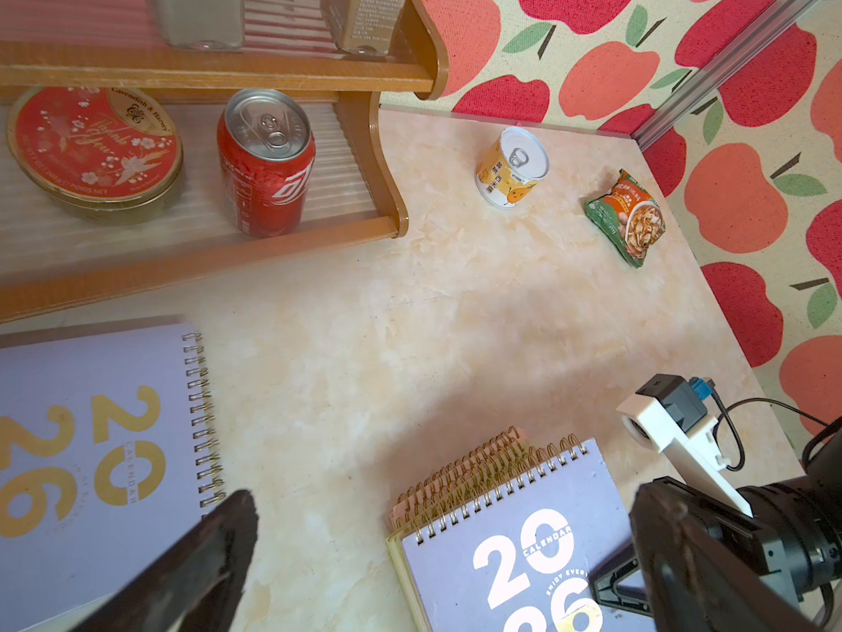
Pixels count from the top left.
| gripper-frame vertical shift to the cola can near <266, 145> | 6.0 centimeters up. |
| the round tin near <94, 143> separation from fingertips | 34.0 centimeters. |
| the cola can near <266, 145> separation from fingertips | 23.8 centimeters. |
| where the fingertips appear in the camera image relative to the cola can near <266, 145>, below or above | Below. |
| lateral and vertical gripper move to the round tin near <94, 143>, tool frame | 24.9 centimeters to the left, 6.0 centimeters up. |
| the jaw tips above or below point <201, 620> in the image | Above. |
